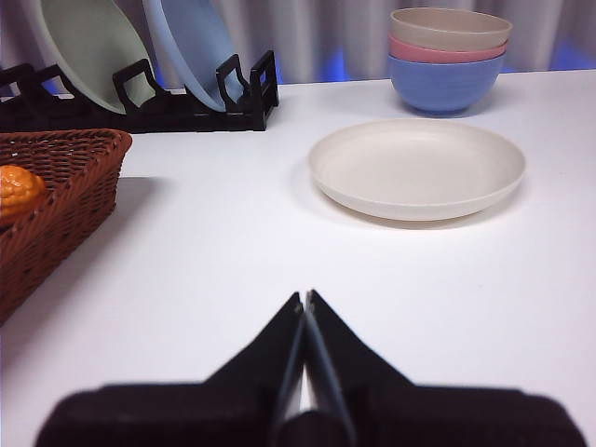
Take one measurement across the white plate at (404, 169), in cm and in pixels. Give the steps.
Actual size ~ 19.1 cm
Edges: (311, 169), (524, 169)
Size in the image = 524 - 311 = 213 px
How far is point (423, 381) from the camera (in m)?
0.230
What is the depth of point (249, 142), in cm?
54.2
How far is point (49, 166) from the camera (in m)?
0.417
